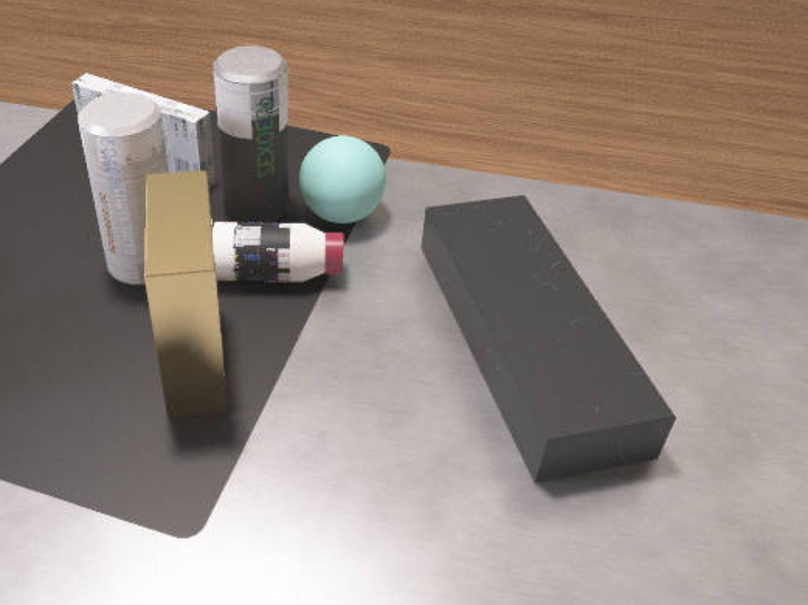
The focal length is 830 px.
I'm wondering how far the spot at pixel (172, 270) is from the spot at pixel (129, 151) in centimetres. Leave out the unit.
12.2
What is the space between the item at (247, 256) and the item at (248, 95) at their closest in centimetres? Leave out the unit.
3.1
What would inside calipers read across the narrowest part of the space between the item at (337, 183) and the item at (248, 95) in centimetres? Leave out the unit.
0.9
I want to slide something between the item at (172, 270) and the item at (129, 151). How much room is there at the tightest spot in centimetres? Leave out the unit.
2.9
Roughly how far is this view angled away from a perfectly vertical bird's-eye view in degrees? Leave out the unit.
46
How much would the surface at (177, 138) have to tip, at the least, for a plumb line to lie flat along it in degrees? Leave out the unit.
0
